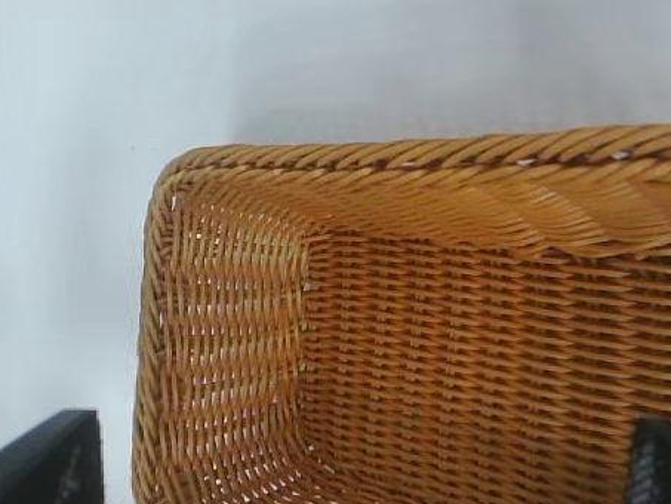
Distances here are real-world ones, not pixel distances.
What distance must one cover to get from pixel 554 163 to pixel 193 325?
0.704 feet

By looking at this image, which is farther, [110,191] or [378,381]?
[110,191]

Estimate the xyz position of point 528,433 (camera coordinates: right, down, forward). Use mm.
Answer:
(77, 72, 299)

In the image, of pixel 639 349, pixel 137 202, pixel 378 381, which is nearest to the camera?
pixel 639 349

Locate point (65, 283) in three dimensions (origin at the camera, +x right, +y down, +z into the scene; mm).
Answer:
(-200, 24, 582)

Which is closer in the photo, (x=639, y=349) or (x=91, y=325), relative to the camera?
(x=639, y=349)

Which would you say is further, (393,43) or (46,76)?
(46,76)

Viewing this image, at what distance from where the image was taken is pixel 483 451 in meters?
0.318

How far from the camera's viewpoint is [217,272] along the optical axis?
37.2 cm

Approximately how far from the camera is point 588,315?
0.280 meters

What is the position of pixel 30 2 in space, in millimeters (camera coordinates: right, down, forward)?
(-241, -198, 629)

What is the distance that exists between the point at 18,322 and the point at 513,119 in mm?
476

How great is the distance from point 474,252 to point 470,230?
0.086 ft

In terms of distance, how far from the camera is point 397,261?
1.141 feet

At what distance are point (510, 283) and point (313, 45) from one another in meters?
0.171

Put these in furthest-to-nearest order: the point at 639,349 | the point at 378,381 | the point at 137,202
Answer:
the point at 137,202
the point at 378,381
the point at 639,349

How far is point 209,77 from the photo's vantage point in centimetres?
46.0

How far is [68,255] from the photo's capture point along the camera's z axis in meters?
0.580

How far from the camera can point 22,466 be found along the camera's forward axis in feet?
0.321

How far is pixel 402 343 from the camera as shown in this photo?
1.137 ft

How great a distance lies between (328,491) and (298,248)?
120 mm

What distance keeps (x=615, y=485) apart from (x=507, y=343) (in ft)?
0.220

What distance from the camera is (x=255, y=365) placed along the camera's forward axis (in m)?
0.387
